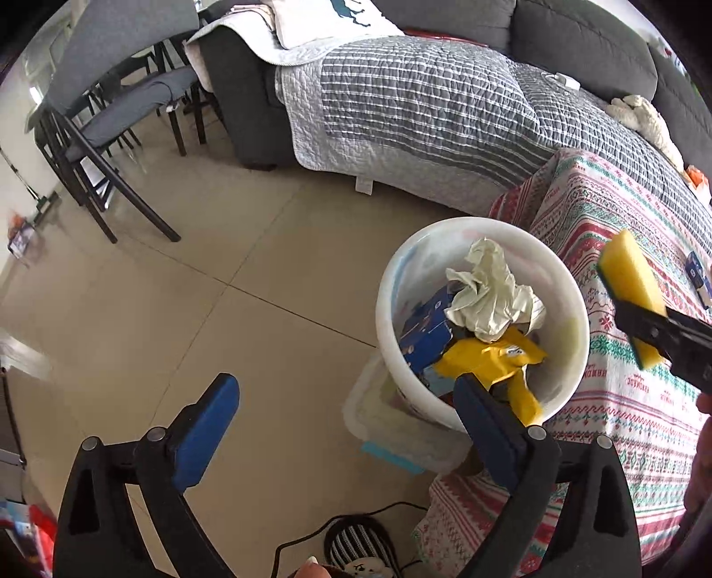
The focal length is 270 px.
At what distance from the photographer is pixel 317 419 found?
446 mm

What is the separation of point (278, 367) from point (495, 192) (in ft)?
1.821

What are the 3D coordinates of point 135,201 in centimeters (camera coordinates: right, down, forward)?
(-53.1, -24.6, 49.4)

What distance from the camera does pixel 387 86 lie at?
389 millimetres

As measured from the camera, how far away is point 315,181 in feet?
2.384

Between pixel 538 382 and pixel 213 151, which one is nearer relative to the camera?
pixel 538 382

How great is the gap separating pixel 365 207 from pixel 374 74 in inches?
13.44

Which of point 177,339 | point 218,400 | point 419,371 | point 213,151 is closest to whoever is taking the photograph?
point 218,400

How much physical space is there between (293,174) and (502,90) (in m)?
0.618

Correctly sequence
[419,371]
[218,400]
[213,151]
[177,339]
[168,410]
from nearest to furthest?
[218,400] → [419,371] → [168,410] → [177,339] → [213,151]

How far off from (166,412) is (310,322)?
1.227 ft

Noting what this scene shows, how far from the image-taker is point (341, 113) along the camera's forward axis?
0.473m

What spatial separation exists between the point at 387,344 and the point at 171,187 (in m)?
1.042

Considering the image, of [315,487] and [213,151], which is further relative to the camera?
[213,151]

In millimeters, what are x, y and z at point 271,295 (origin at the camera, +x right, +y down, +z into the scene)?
(-164, -11, 566)

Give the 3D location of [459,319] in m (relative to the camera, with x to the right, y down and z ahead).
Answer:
(0.092, 0.016, 0.213)

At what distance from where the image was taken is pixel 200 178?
31.76 inches

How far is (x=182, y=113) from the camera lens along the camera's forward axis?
4.149ft

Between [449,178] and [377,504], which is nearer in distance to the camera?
[377,504]

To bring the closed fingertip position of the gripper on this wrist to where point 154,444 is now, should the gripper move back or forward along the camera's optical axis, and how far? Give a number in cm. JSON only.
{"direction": "back", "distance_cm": 7.3}

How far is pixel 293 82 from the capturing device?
433 mm

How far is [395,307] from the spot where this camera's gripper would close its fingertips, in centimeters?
11.1

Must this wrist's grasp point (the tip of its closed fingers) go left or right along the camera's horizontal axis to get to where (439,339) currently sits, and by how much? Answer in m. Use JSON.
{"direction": "right", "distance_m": 0.078}

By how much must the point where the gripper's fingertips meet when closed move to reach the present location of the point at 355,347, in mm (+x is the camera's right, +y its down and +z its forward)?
(14, 53, 374)

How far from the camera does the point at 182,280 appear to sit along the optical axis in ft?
1.976

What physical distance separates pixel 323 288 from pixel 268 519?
474 millimetres

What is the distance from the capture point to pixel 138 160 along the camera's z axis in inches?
39.84
